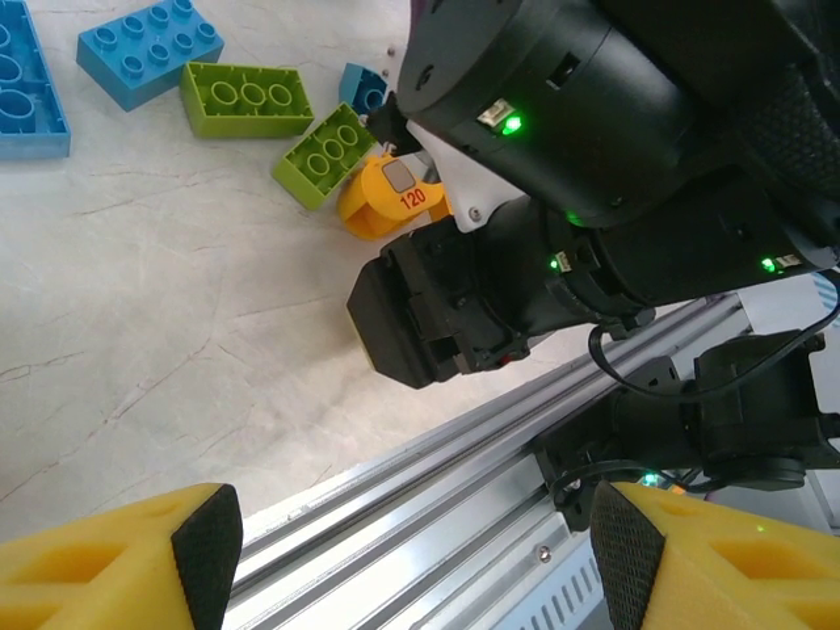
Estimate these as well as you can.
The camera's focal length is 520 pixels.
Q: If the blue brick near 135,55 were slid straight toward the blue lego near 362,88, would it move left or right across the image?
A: right
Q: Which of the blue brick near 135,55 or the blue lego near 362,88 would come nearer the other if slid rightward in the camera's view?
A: the blue brick
